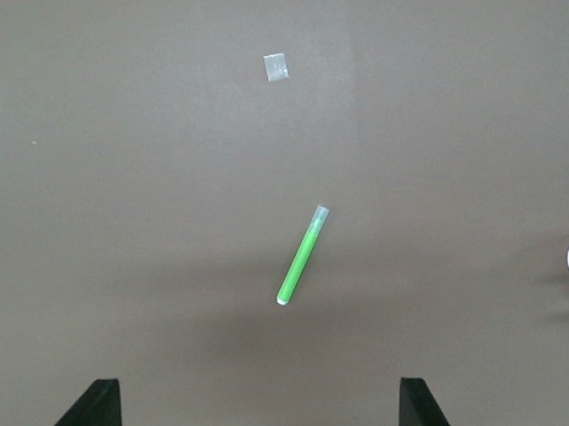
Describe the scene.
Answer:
A green stick-like object, like a pen or marker, with a pale end lies on a plain grey-brown surface. A small piece of clear or whitish tape is stuck further up. Two dark gripper fingers show at the bottom edge, and a sliver of something white is at the right edge.
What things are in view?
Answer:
A green pen-like stick, a small piece of tape, two dark gripper fingers, and a bit of something white at the right edge.
From the camera, how far is pixel (477, 203)?
Answer:
Looks like 22.9 in.
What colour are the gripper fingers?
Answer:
Black.
Estimate depth: the green pen at (302, 256).
Answer:
22.8 in.
Tell me the distance from the viewpoint to pixel (139, 409).
Answer:
Roughly 24.1 in from the viewpoint.
